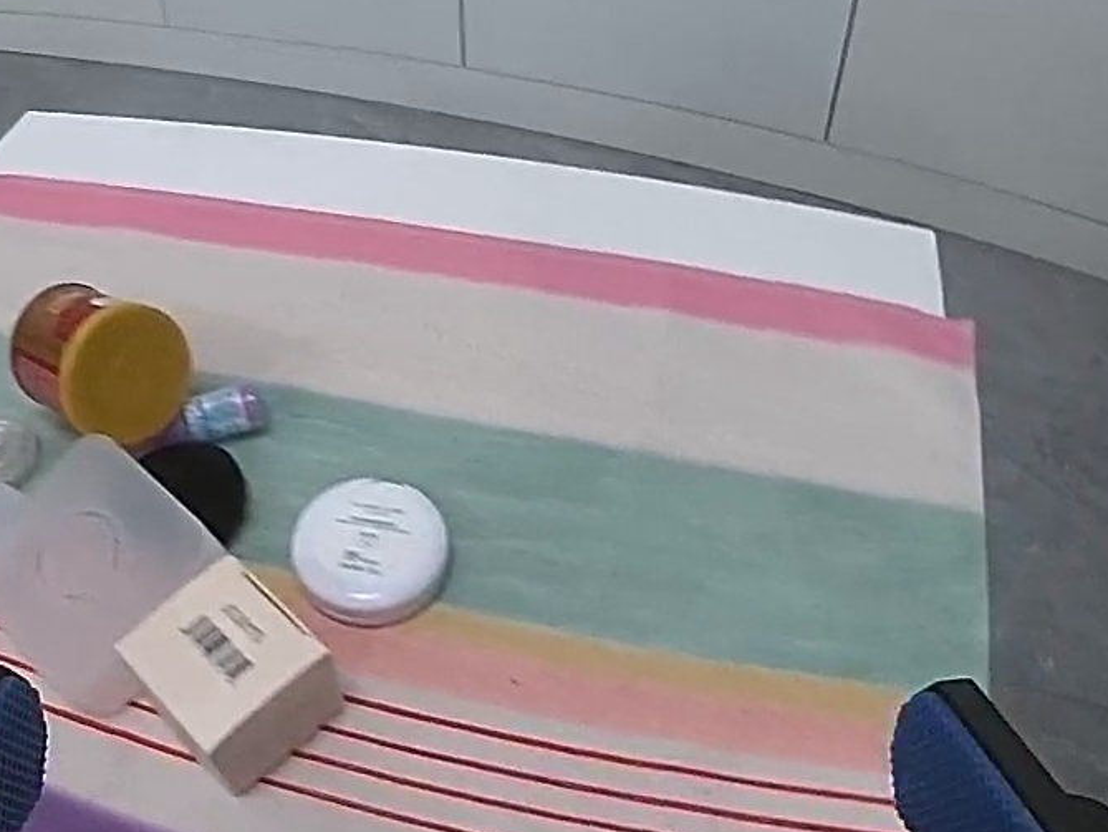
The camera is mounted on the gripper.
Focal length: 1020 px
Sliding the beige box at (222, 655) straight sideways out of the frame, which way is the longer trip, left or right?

Right.

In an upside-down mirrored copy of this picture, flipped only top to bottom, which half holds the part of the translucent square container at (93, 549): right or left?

Left.

